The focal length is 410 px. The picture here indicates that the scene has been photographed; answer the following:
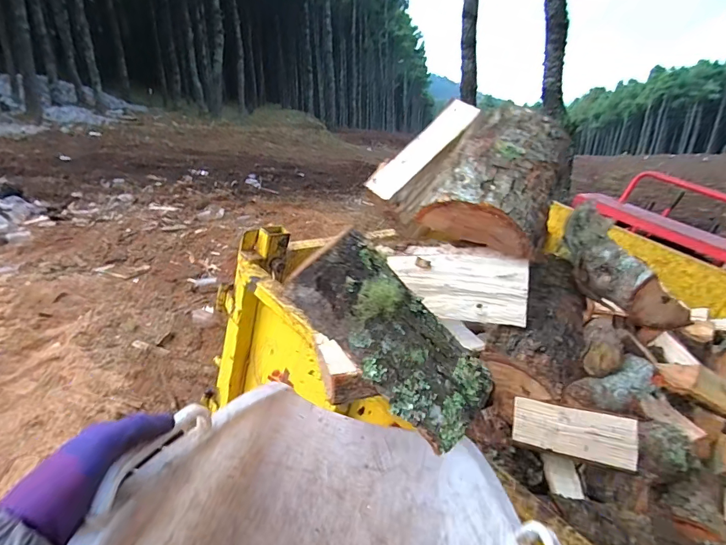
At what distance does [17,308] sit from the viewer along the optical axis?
6.518 feet

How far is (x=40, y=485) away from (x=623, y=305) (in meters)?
0.588

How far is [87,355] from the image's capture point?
6.394ft

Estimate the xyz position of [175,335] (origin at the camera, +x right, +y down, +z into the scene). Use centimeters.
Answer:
(-99.2, 33.3, 216.0)

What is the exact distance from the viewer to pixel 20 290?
2.042 m

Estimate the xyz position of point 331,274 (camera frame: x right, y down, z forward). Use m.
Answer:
(-0.029, 0.002, 0.378)

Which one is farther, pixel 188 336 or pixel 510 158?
pixel 188 336

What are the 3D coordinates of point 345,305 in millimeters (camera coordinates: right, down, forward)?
(-16, 30, 375)

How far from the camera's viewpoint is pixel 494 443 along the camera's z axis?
913 mm

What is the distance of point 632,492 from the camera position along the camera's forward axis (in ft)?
2.754

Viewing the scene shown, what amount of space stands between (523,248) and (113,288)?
2530mm

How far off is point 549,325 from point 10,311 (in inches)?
94.75

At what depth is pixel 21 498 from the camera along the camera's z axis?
0.929 feet

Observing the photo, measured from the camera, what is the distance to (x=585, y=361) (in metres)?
1.082

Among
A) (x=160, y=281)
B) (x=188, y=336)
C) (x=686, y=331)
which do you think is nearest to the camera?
(x=686, y=331)

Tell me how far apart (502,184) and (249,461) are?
17.84 inches

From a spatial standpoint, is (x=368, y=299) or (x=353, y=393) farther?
(x=353, y=393)

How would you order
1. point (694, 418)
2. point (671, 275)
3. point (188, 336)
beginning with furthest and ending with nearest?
point (188, 336) → point (671, 275) → point (694, 418)

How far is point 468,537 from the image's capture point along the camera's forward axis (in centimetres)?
46.8

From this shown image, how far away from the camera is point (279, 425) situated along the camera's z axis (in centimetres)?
55.5

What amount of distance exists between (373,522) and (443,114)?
58.5cm

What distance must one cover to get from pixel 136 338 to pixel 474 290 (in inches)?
82.87

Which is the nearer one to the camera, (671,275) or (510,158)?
(510,158)
